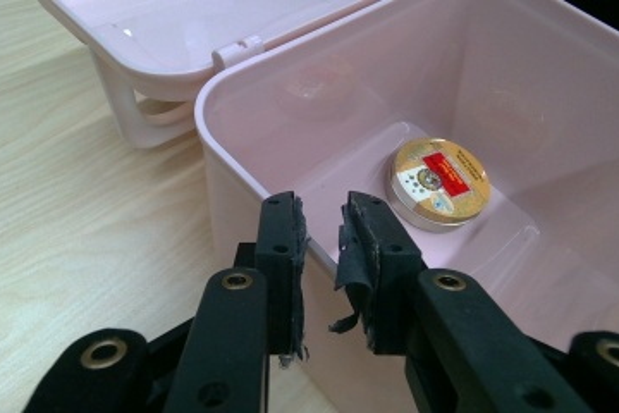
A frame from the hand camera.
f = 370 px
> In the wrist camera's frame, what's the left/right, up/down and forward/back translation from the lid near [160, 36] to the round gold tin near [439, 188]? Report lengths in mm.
right by 171 mm; down by 78 mm; forward by 58 mm
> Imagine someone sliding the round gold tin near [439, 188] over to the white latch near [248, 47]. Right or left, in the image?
left
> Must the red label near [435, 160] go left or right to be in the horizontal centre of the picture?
left
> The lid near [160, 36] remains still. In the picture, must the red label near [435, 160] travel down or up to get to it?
up
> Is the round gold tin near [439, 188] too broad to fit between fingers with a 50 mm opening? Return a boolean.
true
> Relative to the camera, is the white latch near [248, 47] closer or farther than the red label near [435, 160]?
closer
